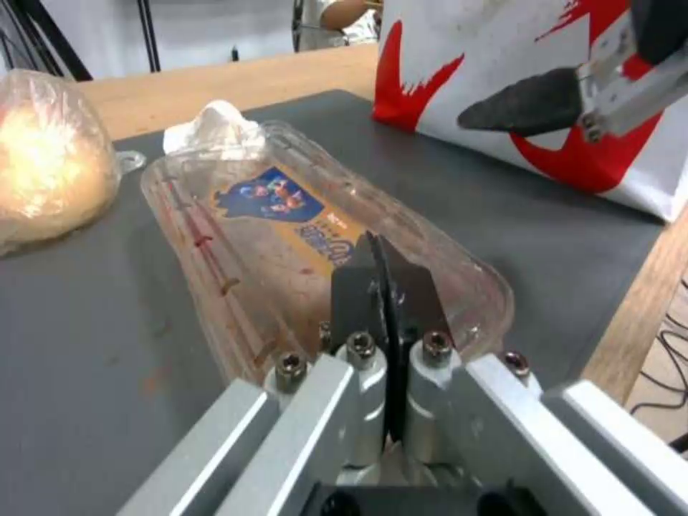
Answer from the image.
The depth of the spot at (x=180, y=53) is 255 cm.
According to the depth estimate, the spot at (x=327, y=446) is 7 cm from the camera.
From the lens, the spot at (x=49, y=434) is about 14 cm away.
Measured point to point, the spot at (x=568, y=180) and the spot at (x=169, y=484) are 32 cm apart.
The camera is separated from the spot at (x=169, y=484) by 6 cm.
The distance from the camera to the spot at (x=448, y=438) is 9 cm.
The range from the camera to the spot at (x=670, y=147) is 24 cm.
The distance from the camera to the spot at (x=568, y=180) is 28 cm.
